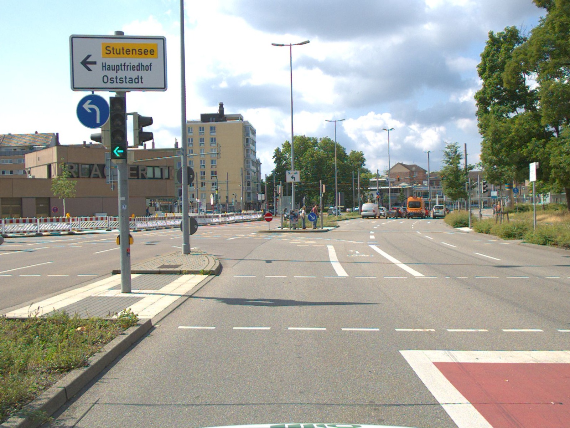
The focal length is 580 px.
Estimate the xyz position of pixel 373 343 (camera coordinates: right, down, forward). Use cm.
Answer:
(104, 145, 676)

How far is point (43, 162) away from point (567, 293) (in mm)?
55945

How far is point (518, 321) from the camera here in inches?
317

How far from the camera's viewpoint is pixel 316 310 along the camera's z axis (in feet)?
29.5

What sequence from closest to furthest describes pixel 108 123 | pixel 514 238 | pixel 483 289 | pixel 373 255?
pixel 108 123 < pixel 483 289 < pixel 373 255 < pixel 514 238

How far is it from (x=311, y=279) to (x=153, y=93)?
16.9 ft

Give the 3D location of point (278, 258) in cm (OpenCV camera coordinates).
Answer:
(-21, 137, 1872)

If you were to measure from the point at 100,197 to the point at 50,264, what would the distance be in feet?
142

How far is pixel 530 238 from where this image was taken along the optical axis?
2462cm

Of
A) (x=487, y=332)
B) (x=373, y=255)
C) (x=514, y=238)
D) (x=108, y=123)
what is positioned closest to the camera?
(x=487, y=332)

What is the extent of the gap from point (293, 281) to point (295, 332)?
17.4 feet

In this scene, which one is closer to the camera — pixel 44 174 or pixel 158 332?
pixel 158 332

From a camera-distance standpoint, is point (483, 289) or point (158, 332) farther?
point (483, 289)

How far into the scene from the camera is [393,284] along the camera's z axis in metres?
12.0

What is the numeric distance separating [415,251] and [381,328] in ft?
46.2

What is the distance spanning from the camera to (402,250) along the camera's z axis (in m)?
21.4

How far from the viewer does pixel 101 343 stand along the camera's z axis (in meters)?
6.22

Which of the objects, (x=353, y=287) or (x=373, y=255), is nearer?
(x=353, y=287)

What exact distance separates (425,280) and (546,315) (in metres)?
4.30

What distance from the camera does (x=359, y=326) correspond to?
7690 millimetres

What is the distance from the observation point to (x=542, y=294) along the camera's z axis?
10.5 m

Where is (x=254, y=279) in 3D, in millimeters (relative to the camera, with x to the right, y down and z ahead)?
(-690, 1403, 12933)

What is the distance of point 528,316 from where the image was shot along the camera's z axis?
27.7ft
